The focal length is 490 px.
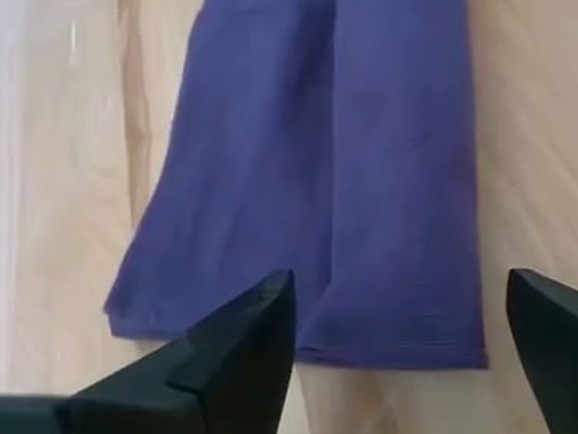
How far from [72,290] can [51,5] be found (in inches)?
5.57

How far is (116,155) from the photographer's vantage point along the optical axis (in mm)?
188

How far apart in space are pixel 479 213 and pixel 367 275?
3.7 cm

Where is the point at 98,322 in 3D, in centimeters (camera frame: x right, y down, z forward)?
(-6.0, 3.4, 16.4)

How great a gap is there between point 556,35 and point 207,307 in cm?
13.7

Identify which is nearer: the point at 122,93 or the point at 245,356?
the point at 245,356

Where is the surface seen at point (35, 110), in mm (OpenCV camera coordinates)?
(-103, -44, 214)

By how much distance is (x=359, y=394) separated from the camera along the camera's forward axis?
0.413ft

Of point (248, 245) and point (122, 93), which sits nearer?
point (248, 245)

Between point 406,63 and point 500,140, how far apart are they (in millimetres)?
37

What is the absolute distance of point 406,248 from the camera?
0.13 metres

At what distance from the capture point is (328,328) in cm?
12.6

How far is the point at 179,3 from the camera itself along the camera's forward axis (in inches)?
8.15

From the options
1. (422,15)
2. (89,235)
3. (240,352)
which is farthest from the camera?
(89,235)

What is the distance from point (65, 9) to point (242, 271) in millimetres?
161

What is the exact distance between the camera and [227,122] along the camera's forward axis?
17.2 centimetres

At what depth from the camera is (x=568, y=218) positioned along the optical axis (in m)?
0.12

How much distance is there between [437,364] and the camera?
116 mm

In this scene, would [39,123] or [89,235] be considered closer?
[89,235]

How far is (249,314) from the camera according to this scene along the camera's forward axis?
82mm

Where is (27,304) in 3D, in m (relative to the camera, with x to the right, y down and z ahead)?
(-0.088, 0.030, 0.177)

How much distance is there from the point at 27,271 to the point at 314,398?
0.12 metres

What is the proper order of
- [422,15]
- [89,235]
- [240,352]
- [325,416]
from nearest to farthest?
[240,352], [325,416], [422,15], [89,235]
